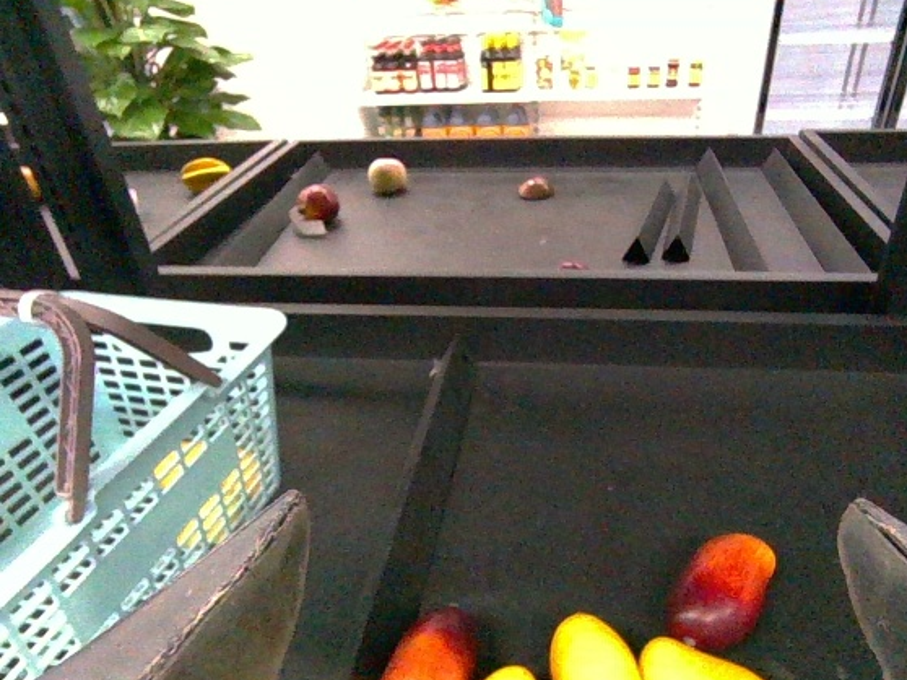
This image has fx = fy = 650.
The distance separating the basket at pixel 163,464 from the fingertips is 439 millimetres.
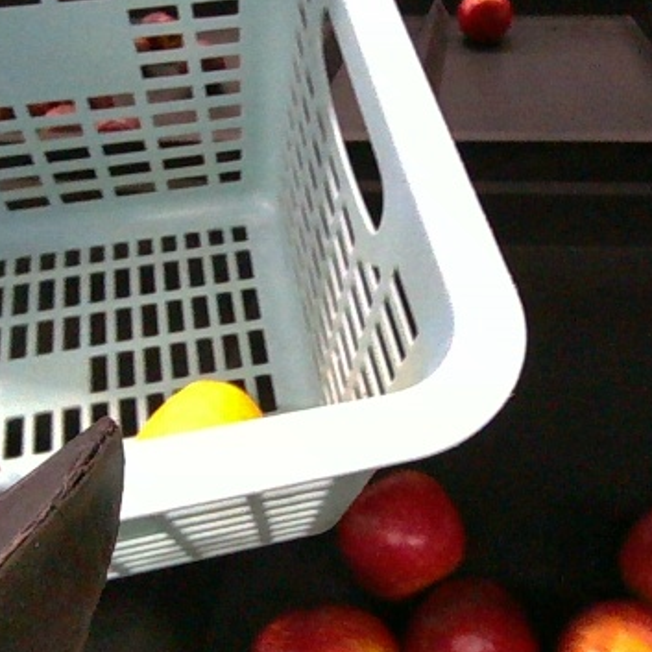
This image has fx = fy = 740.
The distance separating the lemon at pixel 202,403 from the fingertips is 236 millimetres.
